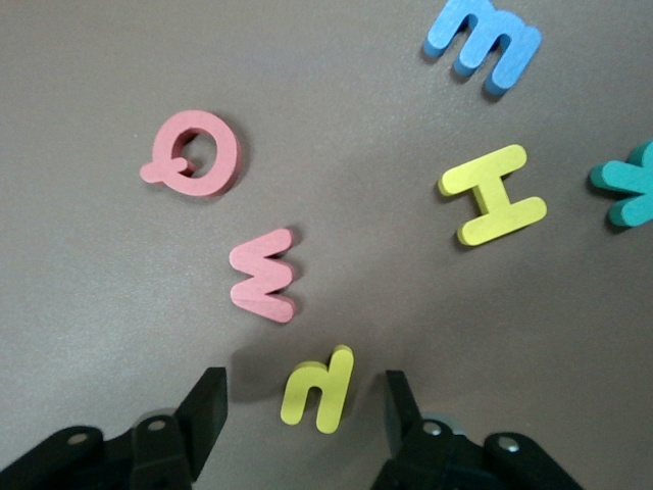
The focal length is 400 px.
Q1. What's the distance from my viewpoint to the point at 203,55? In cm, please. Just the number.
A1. 15

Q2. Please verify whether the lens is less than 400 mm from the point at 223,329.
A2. yep

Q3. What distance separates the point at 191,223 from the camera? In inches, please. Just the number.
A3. 6

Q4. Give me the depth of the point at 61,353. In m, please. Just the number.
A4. 0.16

